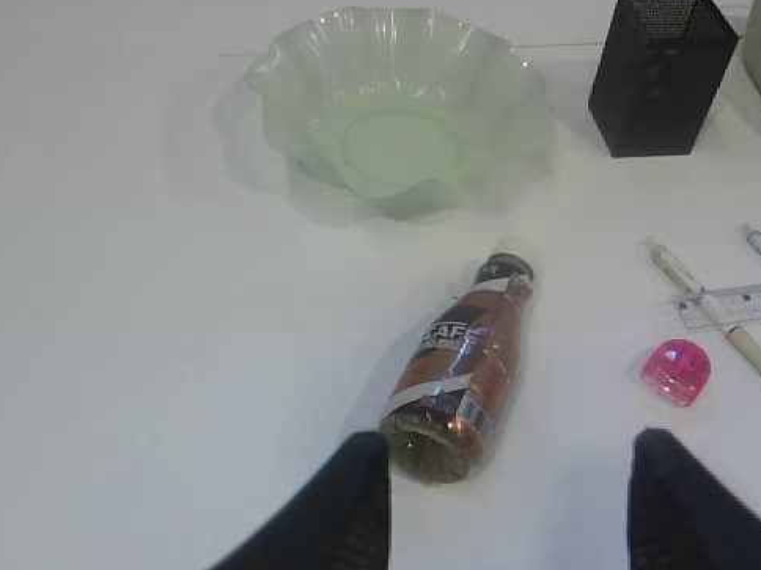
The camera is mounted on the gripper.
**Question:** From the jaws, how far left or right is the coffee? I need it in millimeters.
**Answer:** 23 mm left

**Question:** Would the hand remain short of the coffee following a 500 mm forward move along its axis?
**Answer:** no

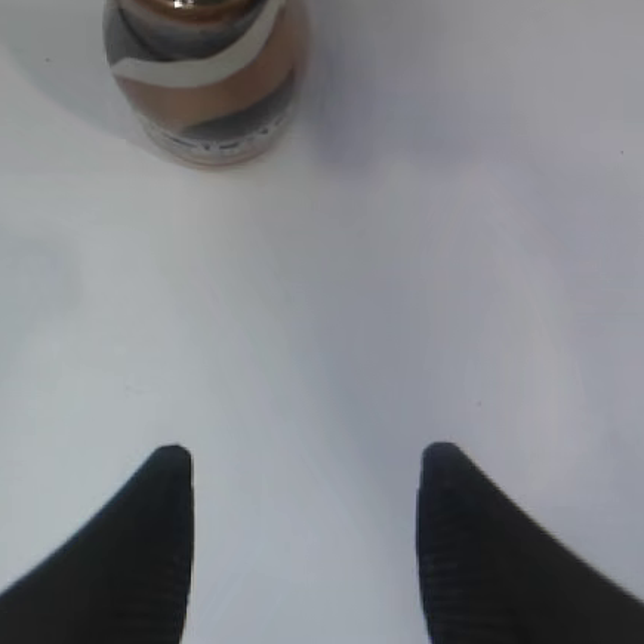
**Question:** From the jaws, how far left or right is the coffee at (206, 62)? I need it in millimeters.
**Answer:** 24 mm left

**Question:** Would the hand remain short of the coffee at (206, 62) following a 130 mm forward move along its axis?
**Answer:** no

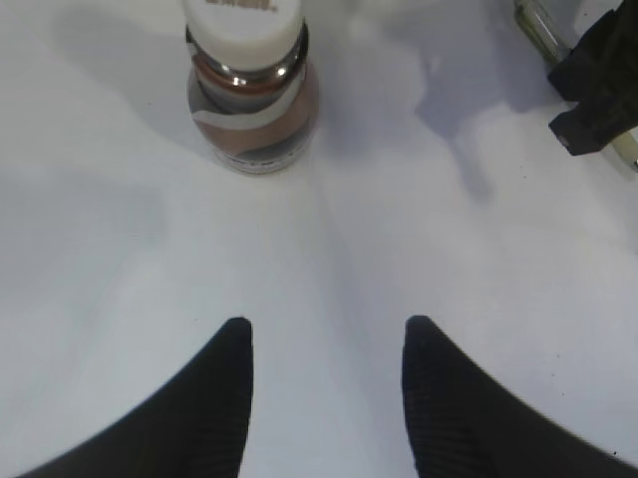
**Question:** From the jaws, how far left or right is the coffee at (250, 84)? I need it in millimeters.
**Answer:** 24 mm left

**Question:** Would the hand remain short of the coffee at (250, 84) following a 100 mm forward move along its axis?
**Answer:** no

